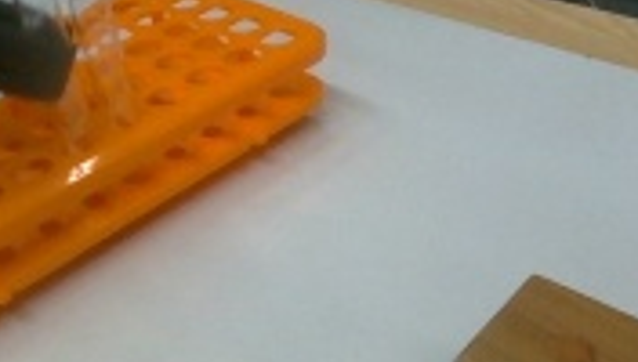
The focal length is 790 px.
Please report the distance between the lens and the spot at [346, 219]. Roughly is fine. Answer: It's about 0.34 m away.
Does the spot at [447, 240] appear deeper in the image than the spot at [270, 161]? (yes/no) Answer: no
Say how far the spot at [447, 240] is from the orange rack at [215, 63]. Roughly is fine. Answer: About 0.13 m apart.
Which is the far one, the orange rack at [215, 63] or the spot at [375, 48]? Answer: The more distant is the spot at [375, 48].
